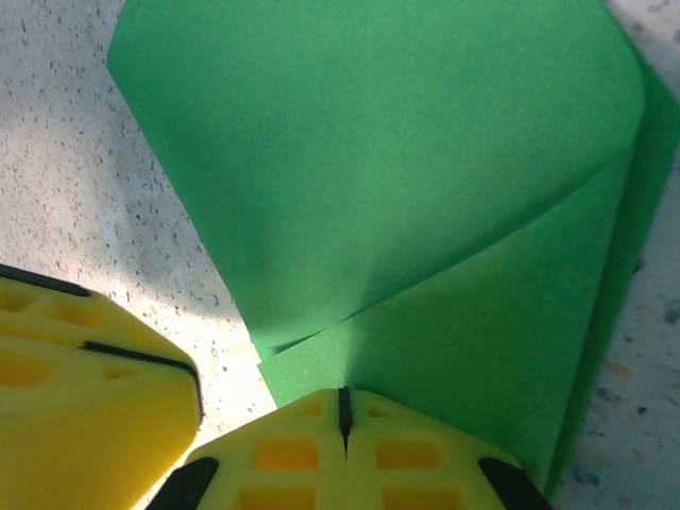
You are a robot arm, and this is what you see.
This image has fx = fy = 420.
| sensor-to-pixel <476, 295> distance | 71 mm |
| pixel <287, 386> distance from viewpoint | 107 mm |
| measured distance pixel <287, 386> to pixel <216, 465> | 46 mm |
| range to pixel <84, 338> | 78 mm |
| measured depth of pixel <458, 273> | 72 mm |
